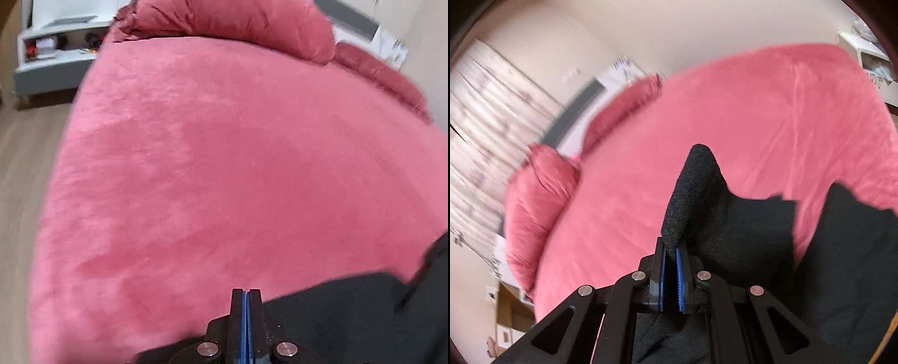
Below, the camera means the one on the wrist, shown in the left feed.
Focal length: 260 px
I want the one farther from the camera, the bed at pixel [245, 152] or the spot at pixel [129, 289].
the bed at pixel [245, 152]
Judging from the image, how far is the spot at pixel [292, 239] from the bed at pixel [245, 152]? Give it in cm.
13.9 centimeters
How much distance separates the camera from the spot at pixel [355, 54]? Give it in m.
1.254 meters
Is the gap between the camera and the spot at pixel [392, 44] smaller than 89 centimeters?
no
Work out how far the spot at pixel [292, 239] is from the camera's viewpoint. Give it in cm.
25.7 centimeters
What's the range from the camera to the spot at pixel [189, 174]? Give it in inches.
11.7 inches
